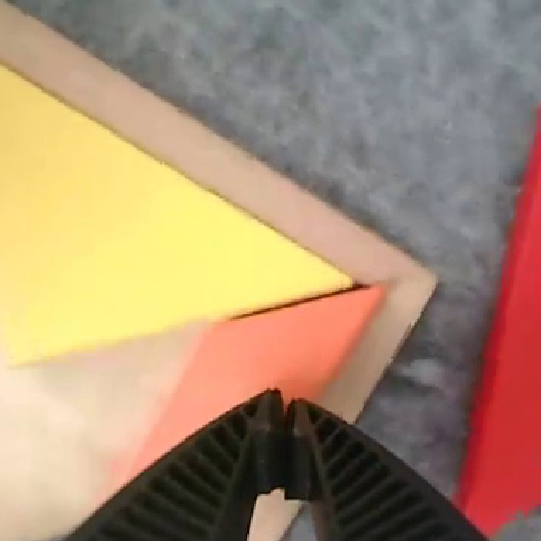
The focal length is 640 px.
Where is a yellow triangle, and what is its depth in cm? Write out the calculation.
Location: (102, 249)
Endpoints: (1, 339), (122, 140)
Span in pixels = sqrt((122 - 1)^2 + (339 - 140)^2) = 233 px
Actual span: about 4.5 cm
Depth = focal length * actual span / span in pixels = 640 * 4.5 / 233 = 12.4 cm
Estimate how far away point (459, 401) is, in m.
0.14
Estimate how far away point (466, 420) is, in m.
0.14
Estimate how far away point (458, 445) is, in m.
0.14
